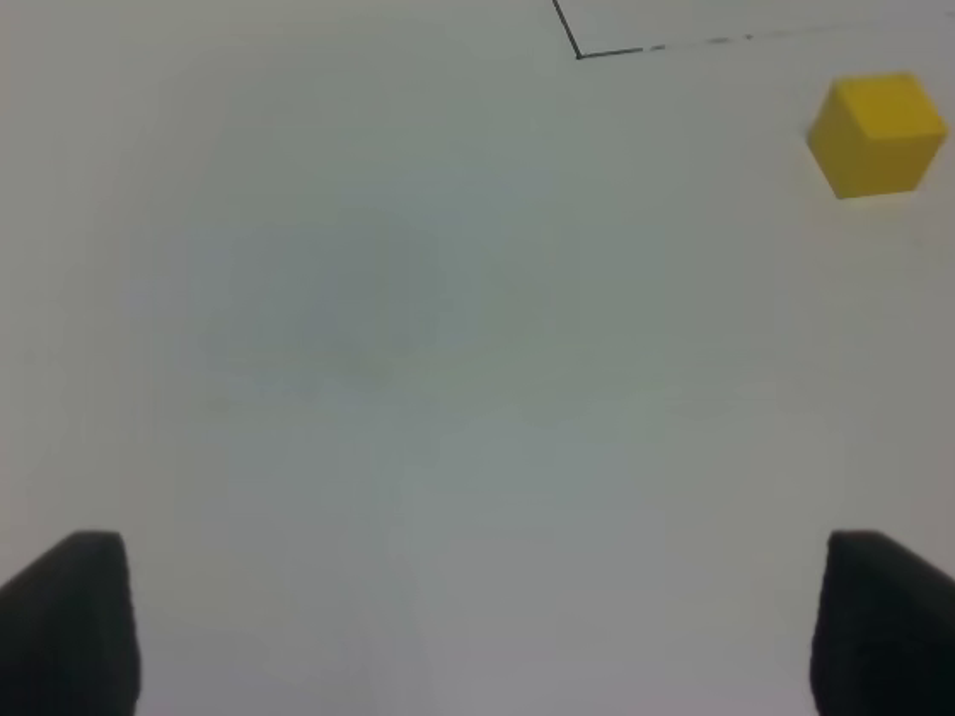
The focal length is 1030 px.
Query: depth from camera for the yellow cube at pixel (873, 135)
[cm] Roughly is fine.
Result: Along the camera's viewing axis, the yellow cube at pixel (873, 135) is 46 centimetres out.
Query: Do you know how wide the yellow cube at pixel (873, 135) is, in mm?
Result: The real width of the yellow cube at pixel (873, 135) is roughly 63 millimetres.
